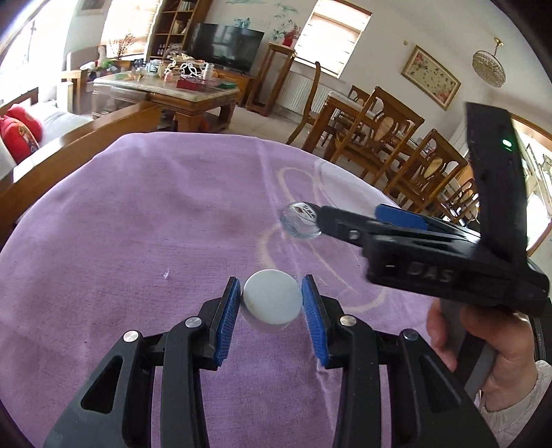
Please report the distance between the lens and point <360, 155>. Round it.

The estimated depth of point <360, 155> from the camera is 1.53 m.

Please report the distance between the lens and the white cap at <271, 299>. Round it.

The estimated depth of the white cap at <271, 299> from the camera is 0.12 m.

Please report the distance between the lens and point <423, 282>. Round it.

The estimated depth of point <423, 282> from the camera is 0.07 m.

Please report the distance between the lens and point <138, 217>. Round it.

The estimated depth of point <138, 217> from the camera is 0.14 m.

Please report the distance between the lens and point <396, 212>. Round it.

The estimated depth of point <396, 212> from the camera is 0.18 m.

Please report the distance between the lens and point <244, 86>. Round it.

The estimated depth of point <244, 86> from the camera is 2.53 m.

